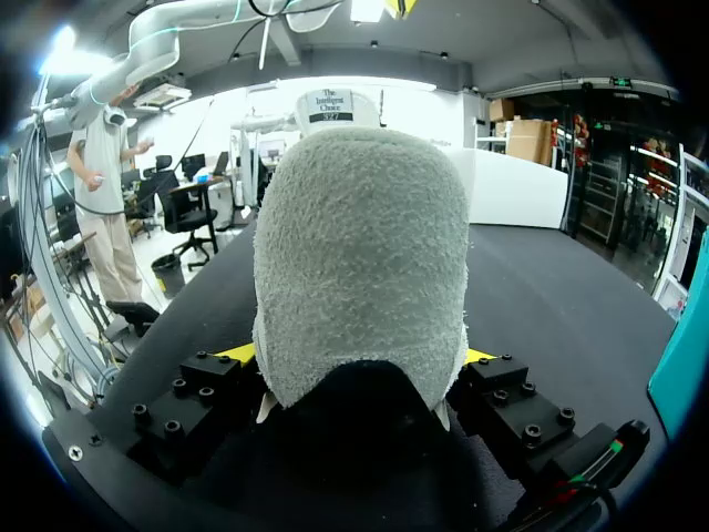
whats closer to the camera point [322, 267] or point [431, 103] Answer: The nearer one is point [322, 267].
Which is the more faraway one, point [233, 173] or point [434, 386]? Answer: Point [233, 173] sits farther back.
How far back from the lens is point [353, 241] in centimeters? Answer: Roughly 5.7 centimetres.
Between point [434, 386] and point [515, 239], how far is it in centimeters? Answer: Around 37.8 centimetres, point to point.
Quick one: point [515, 239] nearer the lens than point [230, 176]? Answer: yes
Give the 3D distance separating point [233, 173] and point [431, 103]. (Unit: centimeters) Answer: Roughly 406.1 centimetres in a straight line.
